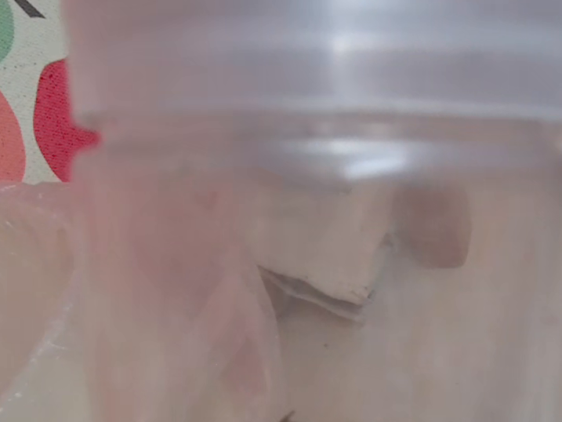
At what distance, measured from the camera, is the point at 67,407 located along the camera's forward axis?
17.3cm

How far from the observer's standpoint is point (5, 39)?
551 millimetres

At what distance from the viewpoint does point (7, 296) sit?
34.1 centimetres

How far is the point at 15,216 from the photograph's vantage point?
0.302 meters

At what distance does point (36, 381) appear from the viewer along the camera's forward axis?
171 millimetres

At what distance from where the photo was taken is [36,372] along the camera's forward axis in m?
0.173

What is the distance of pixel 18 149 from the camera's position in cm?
55.2

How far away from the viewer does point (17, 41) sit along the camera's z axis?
0.558 m

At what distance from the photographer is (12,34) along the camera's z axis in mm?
556
